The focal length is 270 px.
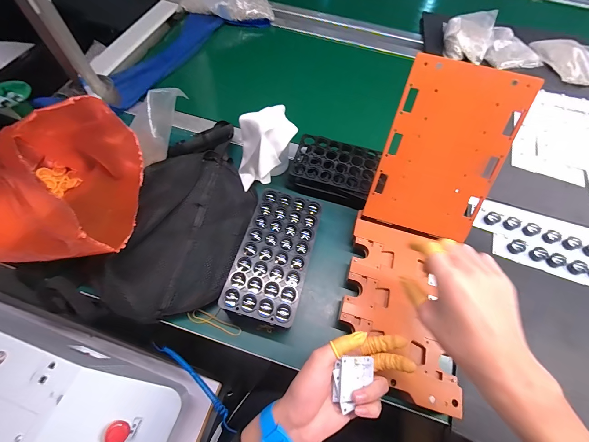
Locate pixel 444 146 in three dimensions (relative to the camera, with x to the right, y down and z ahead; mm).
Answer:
(213, -105, 381)

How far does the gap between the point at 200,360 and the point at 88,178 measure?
2.740 feet

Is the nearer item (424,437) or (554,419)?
(554,419)

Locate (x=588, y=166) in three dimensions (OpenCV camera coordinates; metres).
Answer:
(0.604, -0.111, 0.551)

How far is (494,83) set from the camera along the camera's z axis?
348 mm

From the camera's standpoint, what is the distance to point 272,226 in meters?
0.407

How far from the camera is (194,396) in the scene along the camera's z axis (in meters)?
0.508

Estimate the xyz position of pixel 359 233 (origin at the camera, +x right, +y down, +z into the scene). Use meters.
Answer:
(0.104, 0.019, 0.431)

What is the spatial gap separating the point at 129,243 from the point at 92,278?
6.6cm

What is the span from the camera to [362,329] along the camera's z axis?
365 millimetres

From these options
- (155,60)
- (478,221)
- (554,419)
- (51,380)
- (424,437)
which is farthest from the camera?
(424,437)

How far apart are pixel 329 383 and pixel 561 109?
0.795 meters

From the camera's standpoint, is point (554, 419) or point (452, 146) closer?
point (554, 419)

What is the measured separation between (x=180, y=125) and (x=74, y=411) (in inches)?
19.20

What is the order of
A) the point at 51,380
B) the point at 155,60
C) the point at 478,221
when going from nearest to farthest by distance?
1. the point at 51,380
2. the point at 478,221
3. the point at 155,60

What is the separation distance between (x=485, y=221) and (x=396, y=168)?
0.216 meters

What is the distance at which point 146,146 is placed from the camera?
1.389 feet

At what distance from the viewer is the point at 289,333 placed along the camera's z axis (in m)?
0.389

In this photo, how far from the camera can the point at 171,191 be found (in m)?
0.445

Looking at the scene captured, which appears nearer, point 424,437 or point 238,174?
point 238,174

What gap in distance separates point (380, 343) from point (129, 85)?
71.2cm

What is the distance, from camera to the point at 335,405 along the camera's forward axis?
296 mm

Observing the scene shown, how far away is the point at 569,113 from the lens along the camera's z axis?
615 mm
